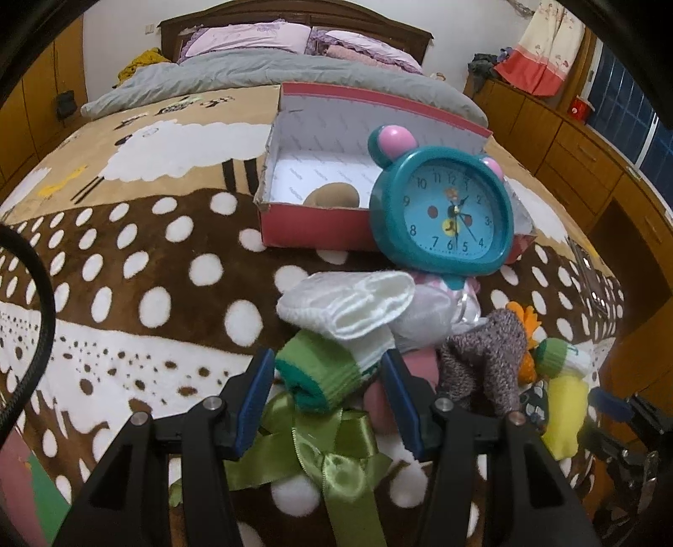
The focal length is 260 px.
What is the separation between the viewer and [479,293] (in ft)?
0.697

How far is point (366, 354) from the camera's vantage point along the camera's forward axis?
119 millimetres

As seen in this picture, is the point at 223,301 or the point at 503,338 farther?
the point at 223,301

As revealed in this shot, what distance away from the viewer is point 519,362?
120mm

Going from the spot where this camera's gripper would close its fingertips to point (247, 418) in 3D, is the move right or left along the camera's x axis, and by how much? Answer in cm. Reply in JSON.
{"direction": "left", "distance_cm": 2.5}

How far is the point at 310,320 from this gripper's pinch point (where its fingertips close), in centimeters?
3.3

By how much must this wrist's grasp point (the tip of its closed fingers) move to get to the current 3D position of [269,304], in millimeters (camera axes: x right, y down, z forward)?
(-38, -23, 41)

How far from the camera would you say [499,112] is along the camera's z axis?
49.43 inches

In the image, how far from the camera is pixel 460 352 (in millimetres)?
115

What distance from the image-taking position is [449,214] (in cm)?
15.5

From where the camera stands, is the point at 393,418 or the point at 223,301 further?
the point at 223,301

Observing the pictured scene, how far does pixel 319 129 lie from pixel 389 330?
260 millimetres

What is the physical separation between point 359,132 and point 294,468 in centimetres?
33.6

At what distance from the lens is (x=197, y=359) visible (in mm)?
140

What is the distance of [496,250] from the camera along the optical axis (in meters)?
0.156

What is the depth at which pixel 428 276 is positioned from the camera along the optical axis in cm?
15.2

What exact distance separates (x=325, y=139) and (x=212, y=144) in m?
0.163

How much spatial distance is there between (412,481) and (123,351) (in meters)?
0.205

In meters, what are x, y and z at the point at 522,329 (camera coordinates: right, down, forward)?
(0.124, 0.026, 0.126)

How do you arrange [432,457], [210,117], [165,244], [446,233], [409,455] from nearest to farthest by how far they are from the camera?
[432,457], [409,455], [446,233], [165,244], [210,117]

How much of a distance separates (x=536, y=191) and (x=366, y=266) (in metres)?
0.601

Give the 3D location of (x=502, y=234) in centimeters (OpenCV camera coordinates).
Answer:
(13.1, -3.9, 15.4)

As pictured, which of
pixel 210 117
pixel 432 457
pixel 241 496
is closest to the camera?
pixel 432 457

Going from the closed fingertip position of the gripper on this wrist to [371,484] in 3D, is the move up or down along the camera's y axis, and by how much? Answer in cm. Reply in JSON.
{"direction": "down", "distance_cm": 6.6}

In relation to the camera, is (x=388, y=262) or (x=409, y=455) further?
(x=388, y=262)

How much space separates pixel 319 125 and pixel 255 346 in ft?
0.847

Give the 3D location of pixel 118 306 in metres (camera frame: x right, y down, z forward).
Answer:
(-0.159, 0.015, 0.151)
